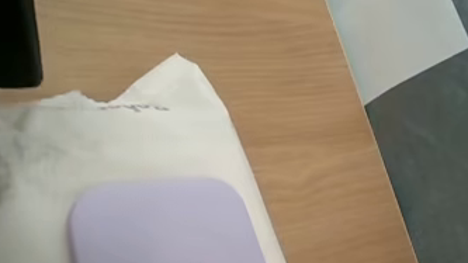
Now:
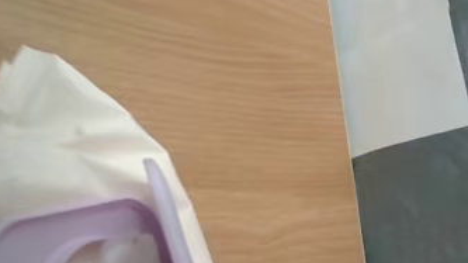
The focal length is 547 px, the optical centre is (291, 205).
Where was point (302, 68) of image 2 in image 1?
[302, 29]
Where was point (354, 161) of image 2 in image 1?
[367, 107]
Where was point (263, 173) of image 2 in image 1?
[287, 128]
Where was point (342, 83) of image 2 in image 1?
[341, 39]
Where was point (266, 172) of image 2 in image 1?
[289, 127]
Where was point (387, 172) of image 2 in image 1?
[399, 110]
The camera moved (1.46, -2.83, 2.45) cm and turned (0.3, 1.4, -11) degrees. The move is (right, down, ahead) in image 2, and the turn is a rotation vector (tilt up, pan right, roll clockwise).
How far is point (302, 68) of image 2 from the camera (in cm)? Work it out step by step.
Same point in image 1: (302, 29)
Lens distortion: small
Corrected for the turn = (302, 29) rotated by (-0.3, -1.4, 11) degrees = (322, 36)
Disparity in y = 36 − 68 = -32 px
Pixels from centre = 36 − 205 = -169 px
Depth = (focal length × move down − pixels from centre × move ahead) / disparity = (547 × (-2.83) − (-169) × 2.45) / (-32) = (-1548.01 − (-414.05)) / (-32) = -1133.96 / (-32) = 35.4 cm
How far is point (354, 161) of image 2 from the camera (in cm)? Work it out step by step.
Same point in image 1: (367, 107)
Lens distortion: small
Corrected for the turn = (367, 107) rotated by (-0.3, -1.4, 11) degrees = (370, 125)
Disparity in y = 125 − 161 = -36 px
Pixels from centre = 125 − 205 = -80 px
Depth = (focal length × move down − pixels from centre × move ahead) / disparity = (547 × (-2.83) − (-80) × 2.45) / (-36) = (-1548.01 − (-196)) / (-36) = -1352.01 / (-36) = 37.6 cm
